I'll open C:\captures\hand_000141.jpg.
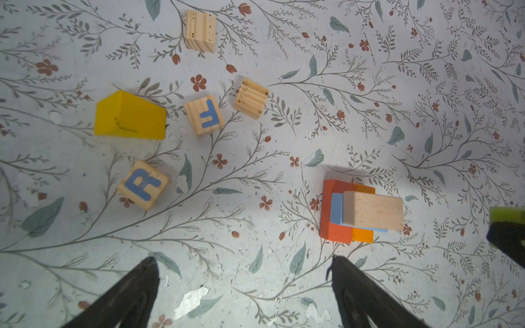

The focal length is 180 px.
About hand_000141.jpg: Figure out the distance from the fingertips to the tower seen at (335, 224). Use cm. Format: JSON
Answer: {"value_cm": 13.5}
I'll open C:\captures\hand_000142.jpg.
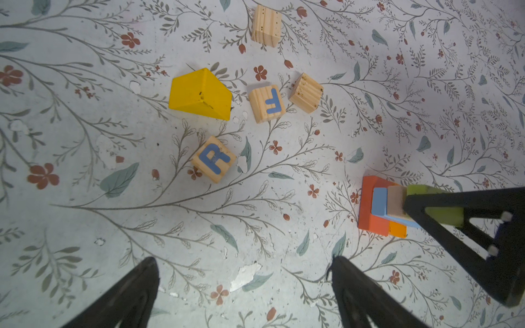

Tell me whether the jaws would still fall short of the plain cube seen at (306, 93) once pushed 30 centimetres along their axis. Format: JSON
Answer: {"value": false}
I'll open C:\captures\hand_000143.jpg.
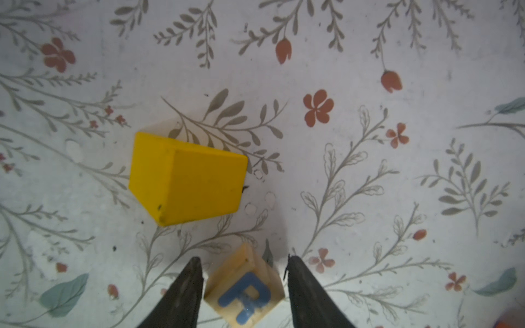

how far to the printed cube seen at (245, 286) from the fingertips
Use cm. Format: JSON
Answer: {"value_cm": 1.3}
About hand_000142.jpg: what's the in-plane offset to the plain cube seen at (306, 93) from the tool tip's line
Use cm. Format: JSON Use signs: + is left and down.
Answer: {"left_cm": -6.8, "down_cm": -6.0}
